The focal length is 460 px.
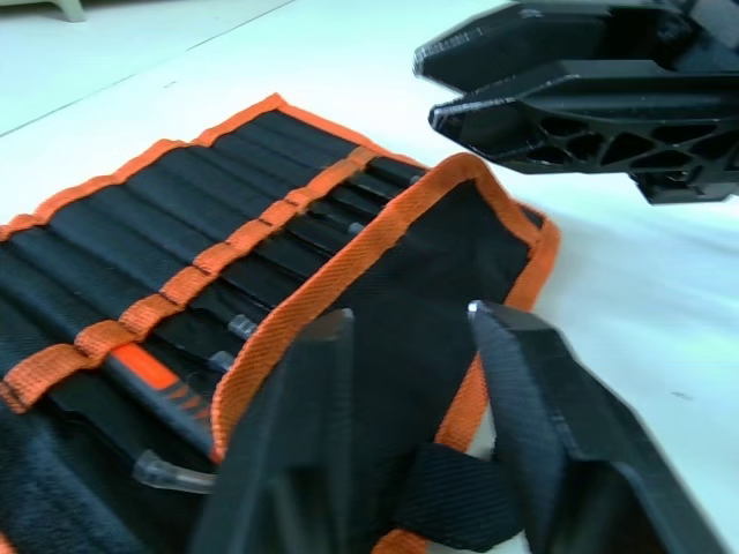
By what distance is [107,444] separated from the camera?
4.01 inches

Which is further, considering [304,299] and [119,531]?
[304,299]

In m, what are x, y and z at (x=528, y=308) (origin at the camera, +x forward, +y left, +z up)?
(0.163, -0.057, -0.012)

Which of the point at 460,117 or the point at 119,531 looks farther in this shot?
the point at 460,117

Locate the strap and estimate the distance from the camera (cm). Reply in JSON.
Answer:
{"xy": [449, 496], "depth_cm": 10.8}

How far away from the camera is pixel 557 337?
74 mm

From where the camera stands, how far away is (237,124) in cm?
21.5

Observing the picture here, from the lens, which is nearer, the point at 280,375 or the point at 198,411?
the point at 280,375

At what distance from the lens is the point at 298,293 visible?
134 millimetres

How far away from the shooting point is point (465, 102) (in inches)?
4.35

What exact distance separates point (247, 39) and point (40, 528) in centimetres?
30.2

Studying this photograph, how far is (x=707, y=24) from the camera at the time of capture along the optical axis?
0.115m

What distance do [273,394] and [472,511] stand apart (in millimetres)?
67

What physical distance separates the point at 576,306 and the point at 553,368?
0.112 m

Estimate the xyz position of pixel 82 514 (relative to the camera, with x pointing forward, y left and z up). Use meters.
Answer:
(0.090, 0.057, -0.048)

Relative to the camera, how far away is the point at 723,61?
0.108m

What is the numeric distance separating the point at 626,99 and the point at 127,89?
0.742 ft

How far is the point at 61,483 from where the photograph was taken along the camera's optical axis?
9.3cm
